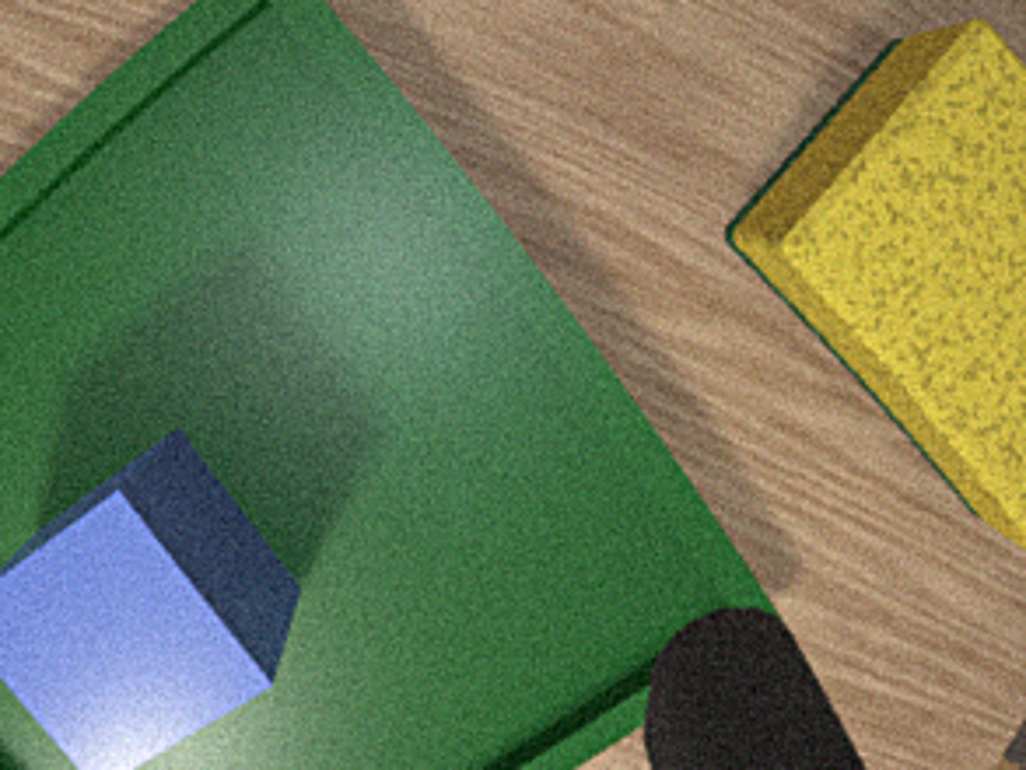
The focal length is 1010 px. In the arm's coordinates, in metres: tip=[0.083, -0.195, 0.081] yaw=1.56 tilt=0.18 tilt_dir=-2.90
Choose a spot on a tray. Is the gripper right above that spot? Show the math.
Tray: at (334, 425)
Going straight down, the gripper lands at: (364, 410)
Offset right in the picture ~ -0.006 m
Offset up in the picture ~ -0.003 m
Picture right, in the arm's axes = (cos(yaw), sin(yaw)) = (cos(1.56), sin(1.56)) = (0.011, 1.000)
Picture up, in the arm's axes = (-sin(yaw), cos(yaw)) = (-1.000, 0.011)
Move = offset right * picture right + offset up * picture up = -0.006 * (0.011, 1.000) + (-0.003) * (-1.000, 0.011) = (0.003, -0.006) m
Goal = tip + move = (0.083, -0.195) + (0.003, -0.006) = (0.086, -0.201) m
Length of the move = sqrt(0.003**2 + (-0.006)**2) = 0.007 m
Lined up (within 0.02 m)? 0.007 < 0.02, so yes
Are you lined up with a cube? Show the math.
Cube: at (138, 614)
Going straight down, the gripper lands at: (364, 410)
Offset right in the picture ~ -0.038 m
Offset up in the picture ~ -0.024 m
Picture right, in the arm's axes = (cos(yaw), sin(yaw)) = (cos(1.56), sin(1.56)) = (0.011, 1.000)
Picture up, in the arm's axes = (-sin(yaw), cos(yaw)) = (-1.000, 0.011)
Move = offset right * picture right + offset up * picture up = -0.038 * (0.011, 1.000) + (-0.024) * (-1.000, 0.011) = (0.024, -0.038) m
Goal = tip + move = (0.083, -0.195) + (0.024, -0.038) = (0.107, -0.233) m
Length of the move = sqrt(0.024**2 + (-0.038)**2) = 0.045 m
Lined up (within 0.02 m)? 0.045 >= 0.02, so no
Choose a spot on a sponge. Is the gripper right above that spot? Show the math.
Sponge: at (985, 285)
Going straight down, the gripper lands at: (364, 410)
Offset right in the picture ~ 0.113 m
Offset up in the picture ~ 0.031 m
Picture right, in the arm's axes = (cos(yaw), sin(yaw)) = (cos(1.56), sin(1.56)) = (0.011, 1.000)
Picture up, in the arm's axes = (-sin(yaw), cos(yaw)) = (-1.000, 0.011)
Move = offset right * picture right + offset up * picture up = 0.113 * (0.011, 1.000) + 0.031 * (-1.000, 0.011) = (-0.030, 0.113) m
Goal = tip + move = (0.083, -0.195) + (-0.030, 0.113) = (0.053, -0.082) m
Length of the move = sqrt((-0.030)**2 + 0.113**2) = 0.117 m
Lined up (within 0.02 m)? 0.117 >= 0.02, so no
